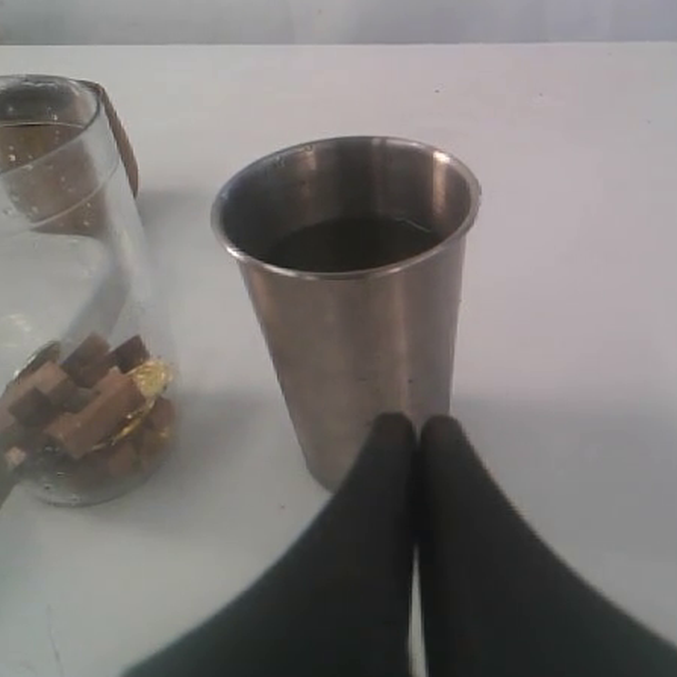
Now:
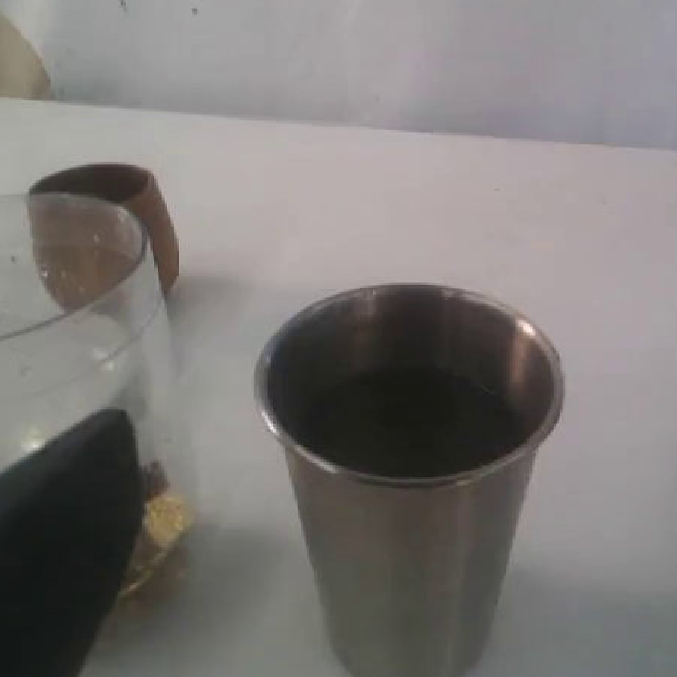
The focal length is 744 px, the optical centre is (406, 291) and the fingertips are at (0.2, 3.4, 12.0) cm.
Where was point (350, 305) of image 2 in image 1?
[294, 159]
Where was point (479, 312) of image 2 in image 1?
[402, 153]
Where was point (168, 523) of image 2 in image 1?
[152, 380]
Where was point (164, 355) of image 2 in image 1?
[132, 219]
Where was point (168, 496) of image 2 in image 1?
[150, 362]
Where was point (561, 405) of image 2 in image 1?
[476, 212]
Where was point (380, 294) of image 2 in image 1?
[320, 148]
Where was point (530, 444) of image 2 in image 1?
[451, 240]
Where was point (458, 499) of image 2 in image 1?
[392, 287]
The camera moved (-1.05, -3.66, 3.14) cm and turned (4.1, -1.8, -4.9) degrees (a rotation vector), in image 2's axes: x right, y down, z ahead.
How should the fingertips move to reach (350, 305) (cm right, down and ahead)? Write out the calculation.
Same point in image 1: (294, 159)
Lens distortion: small
Corrected for the turn = (294, 159) rotated by (-4.1, 1.8, 4.9) degrees = (328, 206)
Parallax in y = 206 - 305 = -99 px
Pixels from centre = 206 - 291 = -85 px
Depth = (focal length * move down - pixels from centre * move ahead) / parallax = (744 * (-3.66) - (-85) * 3.14) / (-99) = (-2723.04 - (-266.9)) / (-99) = -2456.14 / (-99) = 24.8 cm
Right of the camera = (x - centre x) * depth / focal length = (350 - 406) * 24.8 / 744 = -1.9 cm
Down from the camera = (y - centre y) * depth / focal length = (305 - 291) * 24.8 / 744 = 0.5 cm
From the fingertips = (right, down, depth) - fingertips = (-1.9, 0.5, 24.8) - (0.2, 3.4, 12.0) = (-2.1, -2.9, 12.8) cm
Between the fingers? no
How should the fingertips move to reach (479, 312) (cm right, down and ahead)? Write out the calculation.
Same point in image 1: (402, 153)
Lens distortion: small
Corrected for the turn = (402, 153) rotated by (-4.1, 1.8, 4.9) degrees = (435, 208)
Parallax in y = 208 - 312 = -104 px
Pixels from centre = 208 - 291 = -83 px
Depth = (focal length * move down - pixels from centre * move ahead) / parallax = (744 * (-3.66) - (-83) * 3.14) / (-104) = (-2723.04 - (-260.62)) / (-104) = -2462.42 / (-104) = 23.7 cm
Right of the camera = (x - centre x) * depth / focal length = (479 - 406) * 23.7 / 744 = 2.3 cm
Down from the camera = (y - centre y) * depth / focal length = (312 - 291) * 23.7 / 744 = 0.7 cm
From the fingertips = (right, down, depth) - fingertips = (2.3, 0.7, 23.7) - (0.2, 3.4, 12.0) = (2.1, -2.7, 11.7) cm
Between the fingers? no
